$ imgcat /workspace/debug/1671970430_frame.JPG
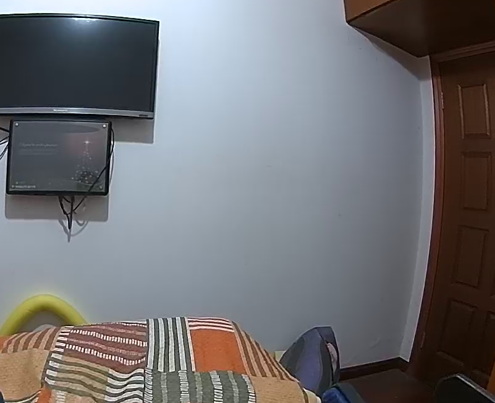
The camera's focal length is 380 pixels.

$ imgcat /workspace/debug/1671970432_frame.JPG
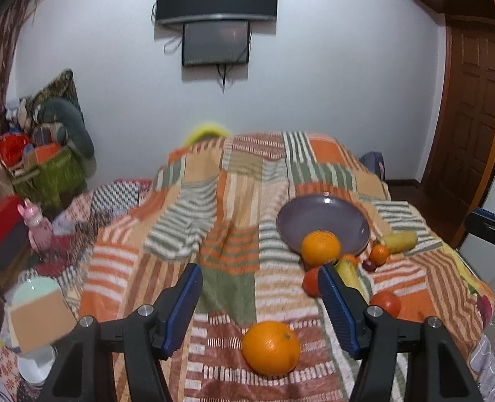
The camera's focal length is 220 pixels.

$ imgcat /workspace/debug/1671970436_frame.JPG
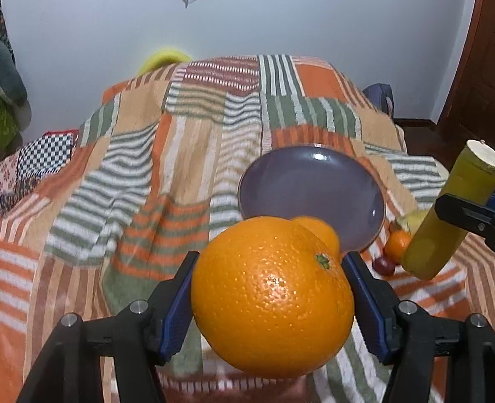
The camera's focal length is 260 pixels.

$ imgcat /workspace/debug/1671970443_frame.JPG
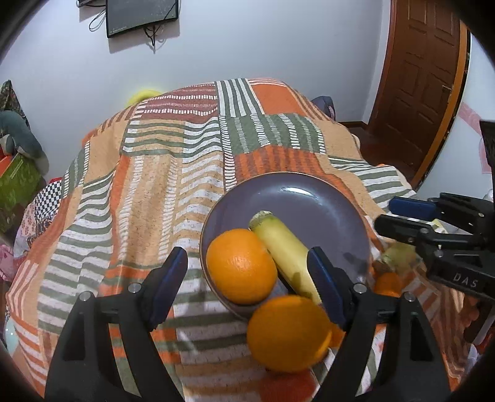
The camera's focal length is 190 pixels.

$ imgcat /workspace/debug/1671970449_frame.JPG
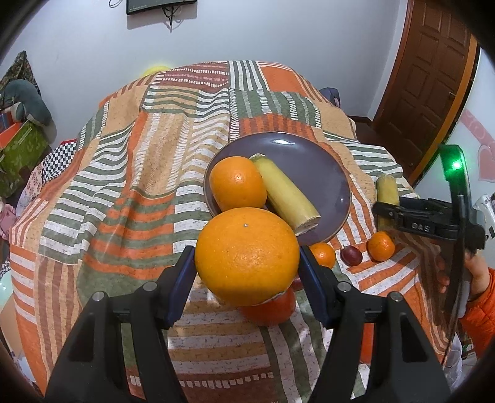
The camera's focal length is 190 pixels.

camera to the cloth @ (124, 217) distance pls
19 cm
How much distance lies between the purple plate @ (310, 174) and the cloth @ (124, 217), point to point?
25 cm
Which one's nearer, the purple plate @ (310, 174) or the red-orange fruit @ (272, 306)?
The red-orange fruit
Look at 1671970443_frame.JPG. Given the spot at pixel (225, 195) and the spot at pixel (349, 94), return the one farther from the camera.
The spot at pixel (349, 94)
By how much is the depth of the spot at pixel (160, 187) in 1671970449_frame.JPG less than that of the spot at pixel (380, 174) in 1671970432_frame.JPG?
118 cm
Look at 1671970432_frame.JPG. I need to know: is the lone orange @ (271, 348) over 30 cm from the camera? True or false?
False
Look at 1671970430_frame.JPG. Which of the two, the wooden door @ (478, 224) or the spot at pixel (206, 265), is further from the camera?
The wooden door @ (478, 224)
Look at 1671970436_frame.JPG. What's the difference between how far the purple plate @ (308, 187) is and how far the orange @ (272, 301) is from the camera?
27 cm
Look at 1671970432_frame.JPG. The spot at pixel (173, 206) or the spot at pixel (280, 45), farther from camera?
The spot at pixel (280, 45)
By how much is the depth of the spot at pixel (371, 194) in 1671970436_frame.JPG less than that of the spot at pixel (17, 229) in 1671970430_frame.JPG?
95 cm
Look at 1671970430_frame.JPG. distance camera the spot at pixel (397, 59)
217 cm
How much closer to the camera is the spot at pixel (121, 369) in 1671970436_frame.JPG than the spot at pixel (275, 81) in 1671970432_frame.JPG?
122 cm
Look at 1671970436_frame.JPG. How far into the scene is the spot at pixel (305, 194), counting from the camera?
34 cm
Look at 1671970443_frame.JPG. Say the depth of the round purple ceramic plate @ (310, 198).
24 cm
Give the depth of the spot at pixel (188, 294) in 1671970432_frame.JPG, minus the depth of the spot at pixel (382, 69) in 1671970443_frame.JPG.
-113 cm
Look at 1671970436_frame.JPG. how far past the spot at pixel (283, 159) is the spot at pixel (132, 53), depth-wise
67 cm
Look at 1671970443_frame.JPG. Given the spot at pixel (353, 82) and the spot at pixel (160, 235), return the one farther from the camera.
The spot at pixel (353, 82)
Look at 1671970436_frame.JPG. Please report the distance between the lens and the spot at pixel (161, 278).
26 cm
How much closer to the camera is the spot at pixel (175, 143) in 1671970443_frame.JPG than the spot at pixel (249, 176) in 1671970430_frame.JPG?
138 cm
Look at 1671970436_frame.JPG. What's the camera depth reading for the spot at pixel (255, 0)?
99 cm
